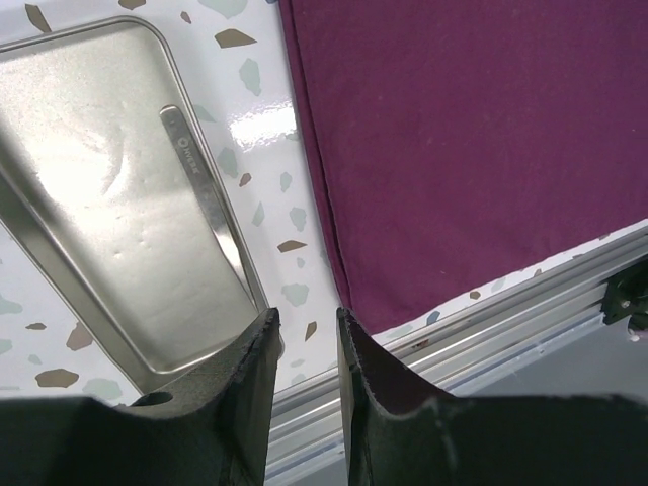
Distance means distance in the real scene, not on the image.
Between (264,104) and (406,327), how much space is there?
215 mm

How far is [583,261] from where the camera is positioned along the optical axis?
1.269 feet

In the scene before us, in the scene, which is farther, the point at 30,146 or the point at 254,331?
the point at 30,146

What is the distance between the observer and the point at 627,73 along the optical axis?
0.28 meters

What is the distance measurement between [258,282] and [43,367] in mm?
133

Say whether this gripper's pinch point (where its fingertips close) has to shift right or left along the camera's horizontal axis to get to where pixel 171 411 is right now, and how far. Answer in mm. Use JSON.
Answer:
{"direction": "left", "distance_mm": 17}

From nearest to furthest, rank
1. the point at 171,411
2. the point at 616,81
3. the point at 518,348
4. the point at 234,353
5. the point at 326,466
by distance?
the point at 171,411 < the point at 234,353 < the point at 616,81 < the point at 326,466 < the point at 518,348

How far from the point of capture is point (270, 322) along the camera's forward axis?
12.5 cm

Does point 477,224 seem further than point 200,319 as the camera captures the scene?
Yes

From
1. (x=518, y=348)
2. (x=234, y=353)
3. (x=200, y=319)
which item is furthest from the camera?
(x=518, y=348)

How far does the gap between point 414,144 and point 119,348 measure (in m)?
0.22

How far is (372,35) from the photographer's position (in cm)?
20.0

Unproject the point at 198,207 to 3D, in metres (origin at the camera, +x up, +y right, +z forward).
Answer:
(0.021, -0.072, 0.214)

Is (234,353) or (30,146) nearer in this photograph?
(234,353)

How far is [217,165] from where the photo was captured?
0.21 meters

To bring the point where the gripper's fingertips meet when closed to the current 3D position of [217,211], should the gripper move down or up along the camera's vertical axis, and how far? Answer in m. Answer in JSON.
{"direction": "up", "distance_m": 0.044}

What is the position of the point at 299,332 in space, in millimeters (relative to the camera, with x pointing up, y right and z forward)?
(-63, -23, 289)

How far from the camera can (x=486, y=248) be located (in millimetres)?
313

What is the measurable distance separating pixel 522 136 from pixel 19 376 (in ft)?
1.15

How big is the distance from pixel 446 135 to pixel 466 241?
9.0 cm

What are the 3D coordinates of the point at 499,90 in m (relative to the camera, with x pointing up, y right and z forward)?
(0.097, 0.106, 0.245)

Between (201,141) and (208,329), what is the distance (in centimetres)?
12.3

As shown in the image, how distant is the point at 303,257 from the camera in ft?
0.84

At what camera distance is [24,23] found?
0.502ft

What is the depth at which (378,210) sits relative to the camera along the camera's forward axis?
25.5 centimetres

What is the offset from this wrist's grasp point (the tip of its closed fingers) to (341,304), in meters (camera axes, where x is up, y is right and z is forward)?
(-0.018, 0.016, 0.143)

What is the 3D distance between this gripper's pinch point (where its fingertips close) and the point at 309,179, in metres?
0.10
